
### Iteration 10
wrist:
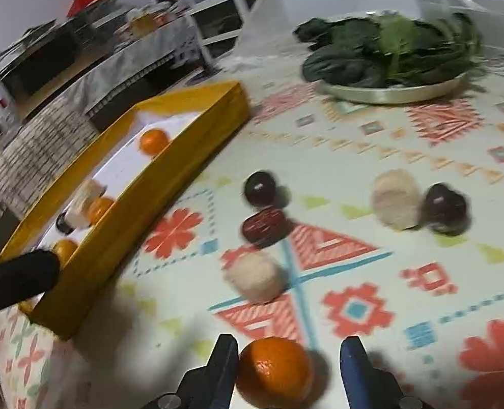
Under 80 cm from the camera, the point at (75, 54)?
No.


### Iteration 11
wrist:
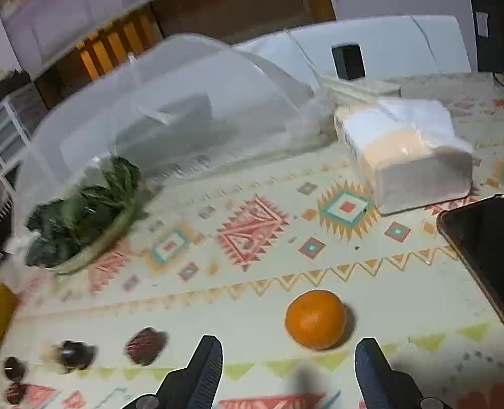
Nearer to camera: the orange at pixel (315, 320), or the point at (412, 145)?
The orange at pixel (315, 320) is nearer the lens.

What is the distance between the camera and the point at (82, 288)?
Depth: 32.9 cm.

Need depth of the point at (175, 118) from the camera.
About 47.3 cm.


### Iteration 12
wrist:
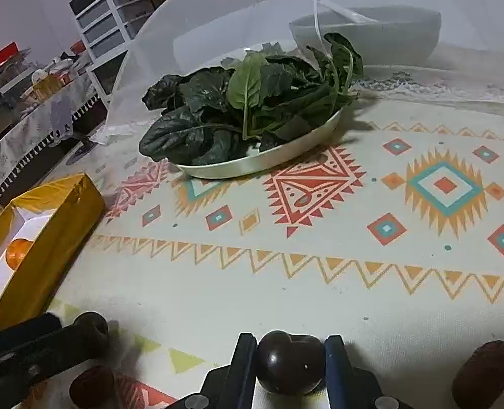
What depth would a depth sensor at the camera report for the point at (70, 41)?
Depth: 158.1 cm.

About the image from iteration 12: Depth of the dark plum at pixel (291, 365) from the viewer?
I'd say 10.2 cm.

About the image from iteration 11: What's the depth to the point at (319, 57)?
I'd say 79.5 cm.

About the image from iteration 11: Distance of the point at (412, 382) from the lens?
7.3 cm, roughly.

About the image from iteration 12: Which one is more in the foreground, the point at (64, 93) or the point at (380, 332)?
The point at (380, 332).

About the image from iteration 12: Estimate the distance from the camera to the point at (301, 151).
I'd say 24.0 cm.

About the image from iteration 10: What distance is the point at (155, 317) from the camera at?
About 19.3 cm.

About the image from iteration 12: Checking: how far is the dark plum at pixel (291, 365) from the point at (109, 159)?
40.7 cm or so.

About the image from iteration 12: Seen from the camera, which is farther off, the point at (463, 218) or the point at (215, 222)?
The point at (215, 222) sits farther back.

